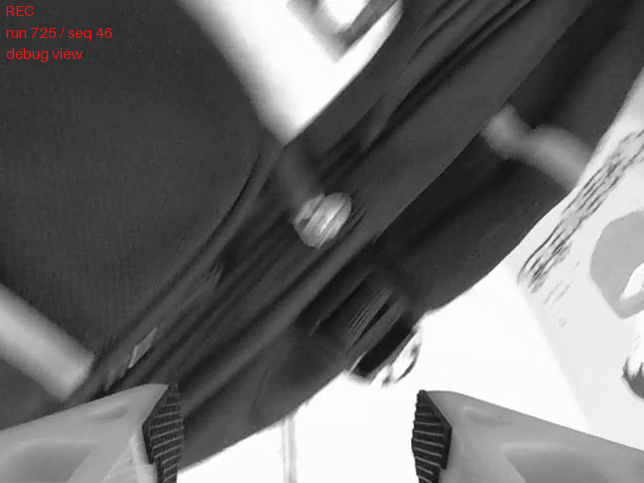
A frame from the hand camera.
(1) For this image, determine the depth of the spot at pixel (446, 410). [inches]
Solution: 3.2
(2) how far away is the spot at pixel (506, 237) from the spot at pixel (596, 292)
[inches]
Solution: 4.5
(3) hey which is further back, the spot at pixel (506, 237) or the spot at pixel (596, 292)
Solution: spot at pixel (596, 292)
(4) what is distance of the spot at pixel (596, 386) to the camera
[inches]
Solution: 11.1
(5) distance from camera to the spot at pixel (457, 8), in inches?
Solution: 7.0
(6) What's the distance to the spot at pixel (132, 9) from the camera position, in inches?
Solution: 5.7
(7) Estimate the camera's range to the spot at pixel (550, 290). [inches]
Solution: 10.4
